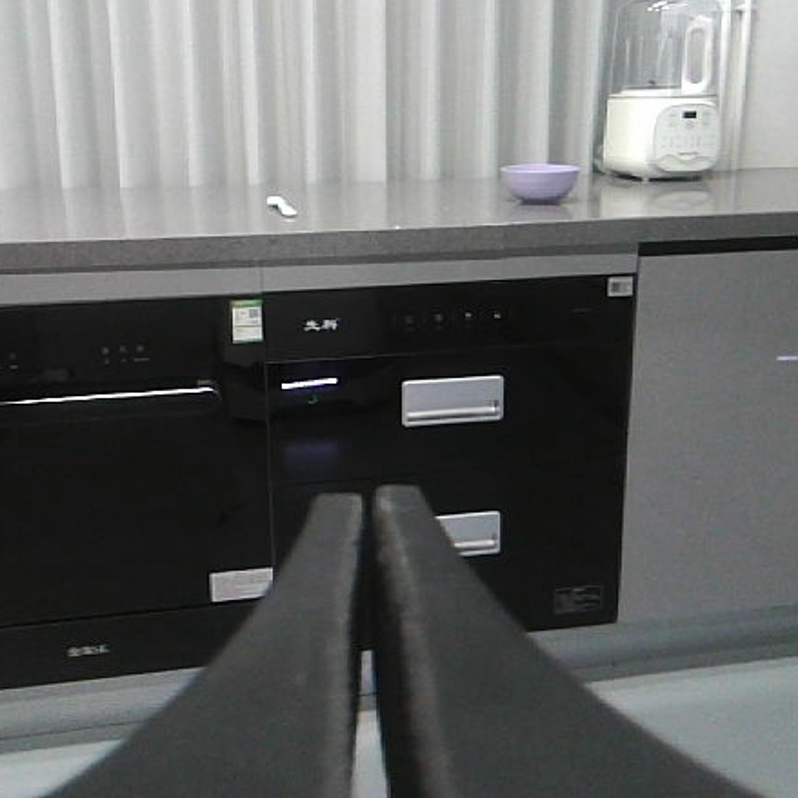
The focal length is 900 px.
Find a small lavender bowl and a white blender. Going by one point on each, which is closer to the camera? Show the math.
Small lavender bowl: pixel (540, 180), depth ~ 149.7 cm
White blender: pixel (662, 124), depth ~ 177.7 cm
Depths: 149.7 < 177.7
Closer to the camera: small lavender bowl
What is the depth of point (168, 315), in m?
1.303
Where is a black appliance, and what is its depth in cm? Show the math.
Position in the image: (477, 393)
Opposite edges: (271, 464), (624, 449)
Size in the image = sqrt((624 - 271)**2 + (464 - 449)**2) = 353 px
Actual size ~ 57.8 cm
Depth = focal length * actual size / size in the image = 900 * 57.8 / 353 = 147.4 cm
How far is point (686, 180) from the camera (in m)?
1.796
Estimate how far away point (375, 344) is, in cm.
136.7
